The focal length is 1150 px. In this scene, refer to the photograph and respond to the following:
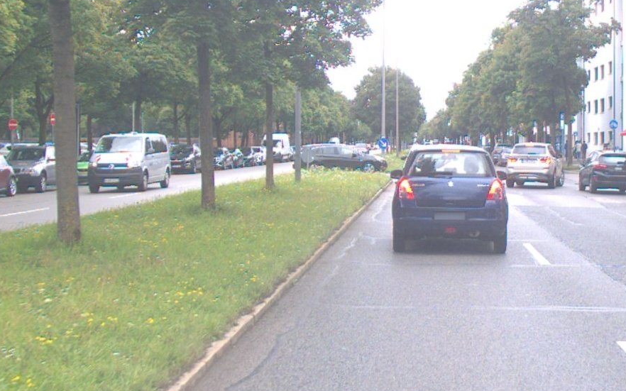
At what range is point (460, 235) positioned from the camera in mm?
15663

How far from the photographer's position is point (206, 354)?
25.8 ft

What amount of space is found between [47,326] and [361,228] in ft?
44.1

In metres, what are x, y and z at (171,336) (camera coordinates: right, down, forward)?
(-0.93, 0.90, 7.91)

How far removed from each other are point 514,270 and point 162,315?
21.5 feet

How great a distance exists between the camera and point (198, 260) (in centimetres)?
1238

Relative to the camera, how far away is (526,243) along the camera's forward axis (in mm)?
18179

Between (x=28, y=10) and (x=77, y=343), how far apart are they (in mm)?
38769

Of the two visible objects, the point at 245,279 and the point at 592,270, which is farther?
the point at 592,270

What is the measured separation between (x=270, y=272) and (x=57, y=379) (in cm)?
572

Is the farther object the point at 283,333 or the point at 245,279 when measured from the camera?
the point at 245,279

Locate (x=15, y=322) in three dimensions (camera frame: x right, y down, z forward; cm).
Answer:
(-195, 79, 793)

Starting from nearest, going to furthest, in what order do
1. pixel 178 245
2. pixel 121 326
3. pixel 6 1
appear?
pixel 121 326 < pixel 178 245 < pixel 6 1

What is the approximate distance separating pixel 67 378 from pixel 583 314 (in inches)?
217

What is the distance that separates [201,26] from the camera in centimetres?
1773

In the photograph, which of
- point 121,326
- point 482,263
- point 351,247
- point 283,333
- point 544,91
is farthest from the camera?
point 544,91

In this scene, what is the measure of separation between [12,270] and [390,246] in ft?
23.4

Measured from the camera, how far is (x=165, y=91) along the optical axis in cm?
7166

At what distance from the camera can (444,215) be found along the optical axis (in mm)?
15595

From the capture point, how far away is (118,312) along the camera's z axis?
8.88 metres

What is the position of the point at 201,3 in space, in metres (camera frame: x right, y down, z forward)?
(-1.81, -2.98, 18.99)

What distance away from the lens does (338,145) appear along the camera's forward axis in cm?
5676
